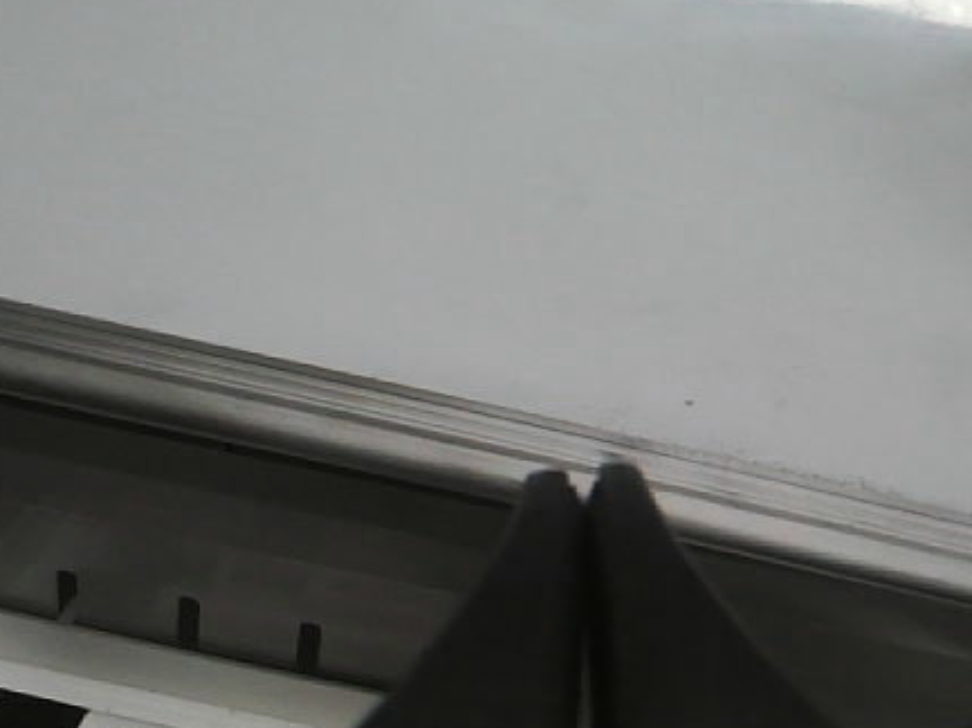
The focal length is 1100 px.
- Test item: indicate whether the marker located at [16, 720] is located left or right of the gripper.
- I'm going with left.
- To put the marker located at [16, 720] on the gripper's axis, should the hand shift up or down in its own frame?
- Shift down.
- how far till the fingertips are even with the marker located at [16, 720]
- 18.5 cm in the pointing direction.
